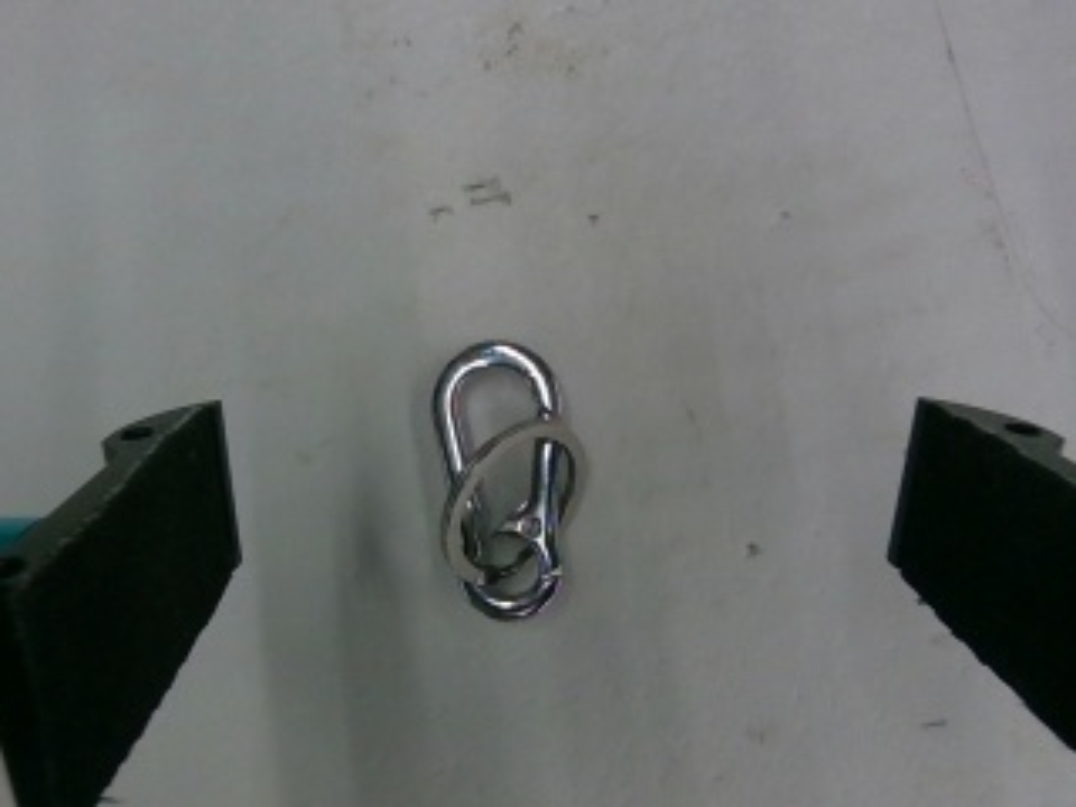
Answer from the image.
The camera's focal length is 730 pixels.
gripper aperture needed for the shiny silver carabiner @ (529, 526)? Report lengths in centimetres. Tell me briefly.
Side to side, the width of the shiny silver carabiner @ (529, 526) is about 2.4 cm.

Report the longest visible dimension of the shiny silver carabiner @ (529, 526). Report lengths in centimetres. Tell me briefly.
Along its longest axis, the shiny silver carabiner @ (529, 526) measures 5.0 cm.

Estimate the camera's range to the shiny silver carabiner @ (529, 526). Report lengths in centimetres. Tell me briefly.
The distance from the camera to the shiny silver carabiner @ (529, 526) is 12.9 cm.

